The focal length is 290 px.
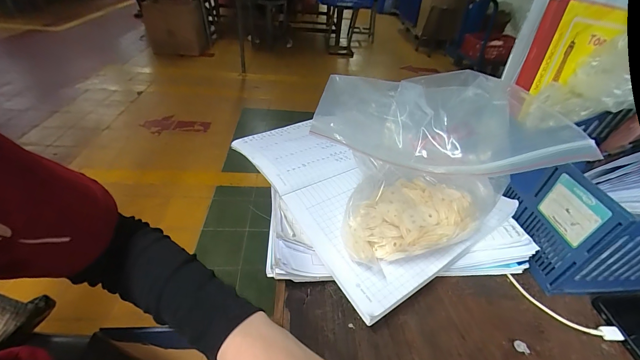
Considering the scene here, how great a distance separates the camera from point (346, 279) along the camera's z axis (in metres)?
0.294

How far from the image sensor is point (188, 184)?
1405 millimetres

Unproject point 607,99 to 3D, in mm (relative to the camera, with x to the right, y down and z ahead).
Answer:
(318, -89, 318)

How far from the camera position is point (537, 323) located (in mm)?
297

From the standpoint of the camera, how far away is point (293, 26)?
2.488m

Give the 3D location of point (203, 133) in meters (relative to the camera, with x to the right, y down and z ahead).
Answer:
(-0.731, -0.294, 1.794)

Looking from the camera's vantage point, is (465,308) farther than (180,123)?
No

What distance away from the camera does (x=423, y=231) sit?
313 millimetres

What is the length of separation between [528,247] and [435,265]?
117 millimetres

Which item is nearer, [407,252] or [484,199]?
[407,252]

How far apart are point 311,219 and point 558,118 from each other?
330 mm

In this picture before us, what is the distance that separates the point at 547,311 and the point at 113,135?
7.251 ft

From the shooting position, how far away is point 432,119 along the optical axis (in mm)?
281

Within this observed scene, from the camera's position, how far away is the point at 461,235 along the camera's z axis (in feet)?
1.038

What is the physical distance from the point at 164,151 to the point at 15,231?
1.730m

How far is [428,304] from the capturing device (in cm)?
30.7

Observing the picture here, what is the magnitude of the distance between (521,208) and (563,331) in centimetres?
13.5

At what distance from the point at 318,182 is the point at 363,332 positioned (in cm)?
18.2

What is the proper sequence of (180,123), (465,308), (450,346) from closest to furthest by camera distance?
(450,346) → (465,308) → (180,123)

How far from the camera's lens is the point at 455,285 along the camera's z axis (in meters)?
0.325

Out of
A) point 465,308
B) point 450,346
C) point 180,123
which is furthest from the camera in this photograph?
point 180,123

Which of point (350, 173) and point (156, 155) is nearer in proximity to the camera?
point (350, 173)

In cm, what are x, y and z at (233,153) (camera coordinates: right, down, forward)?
(-46.3, -13.9, 152.8)
